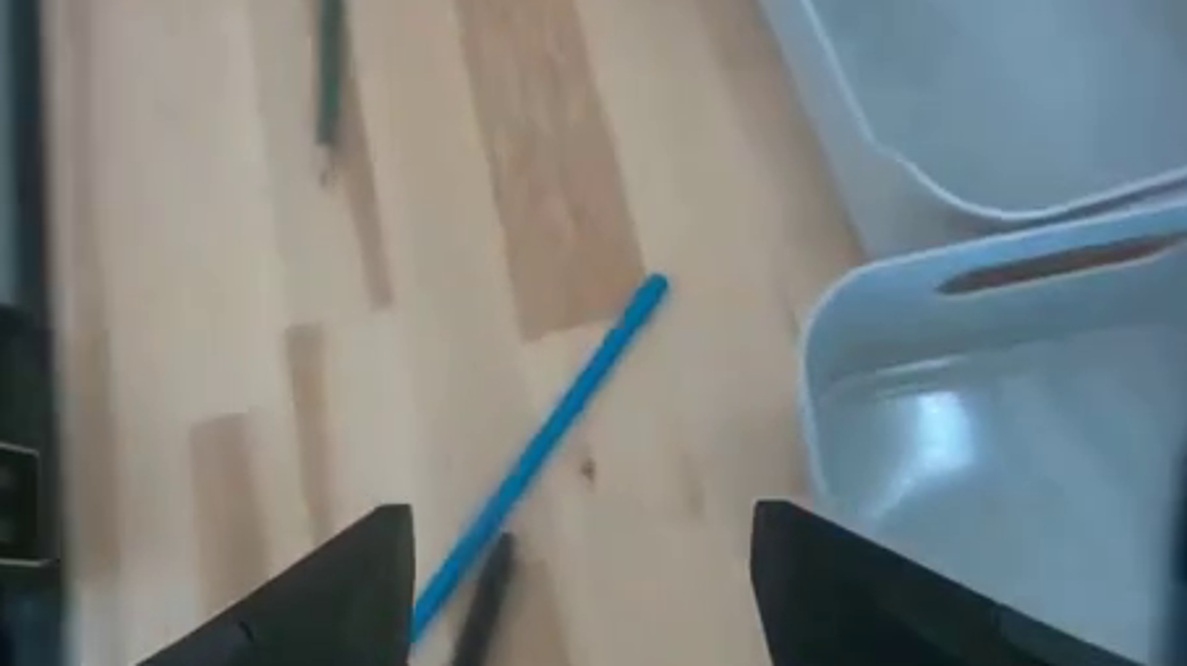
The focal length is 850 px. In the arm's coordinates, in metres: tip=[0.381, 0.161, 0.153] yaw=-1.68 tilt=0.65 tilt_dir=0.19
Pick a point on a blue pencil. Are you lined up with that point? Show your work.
Blue pencil: at (566, 411)
Spot straight below the gripper: (652, 576)
Gap right in the picture ≈ -0.027 m
Gap up in the picture ≈ 0.054 m
Picture right, in the arm's axes = (cos(yaw), sin(yaw)) = (cos(-1.68), sin(-1.68)) = (-0.109, -0.994)
Picture up, in the arm's axes = (-sin(yaw), cos(yaw)) = (0.994, -0.109)
Move = gap right * picture right + gap up * picture up = -0.027 * (-0.109, -0.994) + 0.054 * (0.994, -0.109) = (0.057, 0.021) m
New position = tip + move = (0.381, 0.161) + (0.057, 0.021) = (0.438, 0.182) m
Distance to move = sqrt(0.057^2 + 0.021^2) = 0.061 m
Lined up (within 0.02 m)? 0.061 >= 0.02, so no
